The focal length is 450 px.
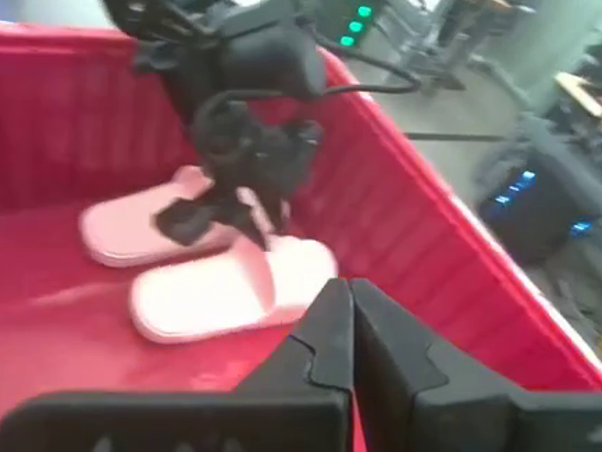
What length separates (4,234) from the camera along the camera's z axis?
45.2 centimetres

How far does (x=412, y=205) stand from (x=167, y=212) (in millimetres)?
248

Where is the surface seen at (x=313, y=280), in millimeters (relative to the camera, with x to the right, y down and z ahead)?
(15, 63, 527)

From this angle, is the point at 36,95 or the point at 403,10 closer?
the point at 36,95

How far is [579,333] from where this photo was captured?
255.5cm

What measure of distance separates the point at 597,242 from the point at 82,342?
3.140 metres

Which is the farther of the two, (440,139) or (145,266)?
(440,139)

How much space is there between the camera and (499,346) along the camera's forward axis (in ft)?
1.416

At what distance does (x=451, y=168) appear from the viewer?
3.001 m

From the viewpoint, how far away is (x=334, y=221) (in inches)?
22.53

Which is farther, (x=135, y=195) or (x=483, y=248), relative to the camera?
(x=135, y=195)

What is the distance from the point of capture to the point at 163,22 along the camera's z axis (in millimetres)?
331

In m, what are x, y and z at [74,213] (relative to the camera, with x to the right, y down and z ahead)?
(-0.251, -0.014, 0.500)

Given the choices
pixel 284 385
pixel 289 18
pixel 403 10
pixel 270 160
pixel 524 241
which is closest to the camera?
pixel 284 385

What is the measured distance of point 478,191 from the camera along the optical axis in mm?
2972

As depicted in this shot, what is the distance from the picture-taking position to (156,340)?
0.440 m

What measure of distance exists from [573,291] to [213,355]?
296.4 centimetres

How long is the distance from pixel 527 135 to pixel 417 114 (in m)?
0.792

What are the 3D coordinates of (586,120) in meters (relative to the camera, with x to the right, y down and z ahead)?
(1.735, -0.643, 2.721)

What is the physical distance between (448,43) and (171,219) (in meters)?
3.573

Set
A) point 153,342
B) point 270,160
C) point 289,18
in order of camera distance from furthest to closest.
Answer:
point 153,342 > point 270,160 > point 289,18

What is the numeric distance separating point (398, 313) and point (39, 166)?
18.04 inches

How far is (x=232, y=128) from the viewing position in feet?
1.263
